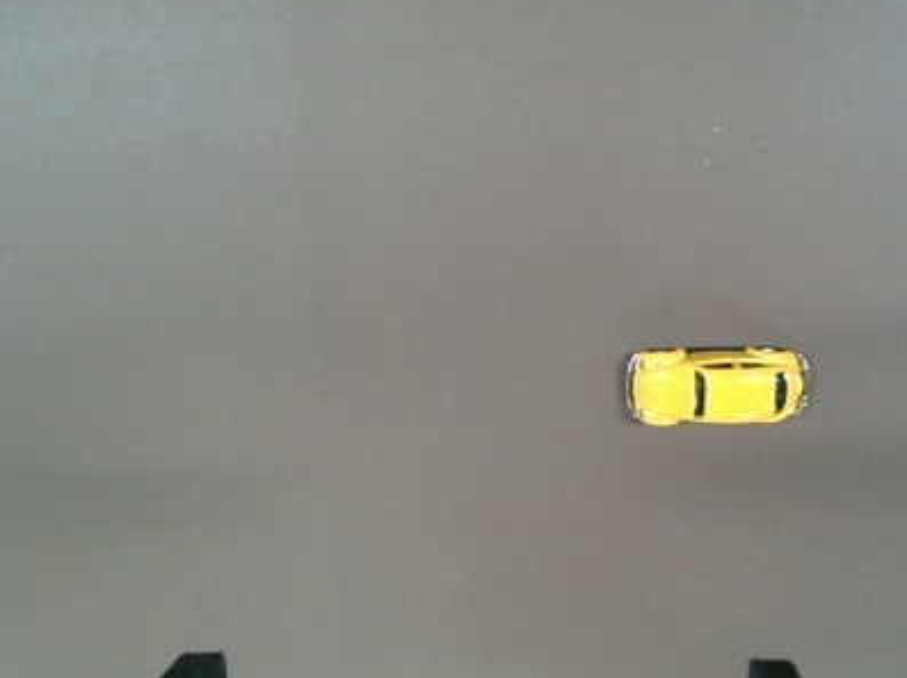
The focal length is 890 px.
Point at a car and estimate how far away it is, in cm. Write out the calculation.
Location: (716, 386)
Endpoints: (627, 386), (807, 386)
Apparent span = 807 - 627 = 180 px
Physical span ≈ 11.1 cm
Depth = focal length × physical span / apparent span = 890 × 11.1 / 180 = 54.9 cm
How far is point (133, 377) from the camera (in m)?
0.556
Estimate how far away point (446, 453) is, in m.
0.573
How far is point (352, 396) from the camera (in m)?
0.562
